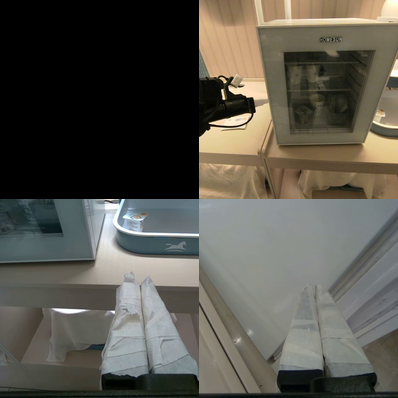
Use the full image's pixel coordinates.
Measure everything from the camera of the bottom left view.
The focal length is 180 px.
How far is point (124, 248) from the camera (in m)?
0.51
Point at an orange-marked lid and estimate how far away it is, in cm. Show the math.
Pixel: (135, 221)
Endpoints: (124, 215), (145, 217)
Size in pixels = sqrt((145 - 124)**2 + (217 - 215)**2) = 21 px
Actual size ~ 6.2 cm
Distance from the camera = focal length * actual size / size in pixels = 180 * 6.2 / 21 = 53.1 cm
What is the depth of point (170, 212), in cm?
68.5
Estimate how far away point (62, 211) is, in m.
0.37
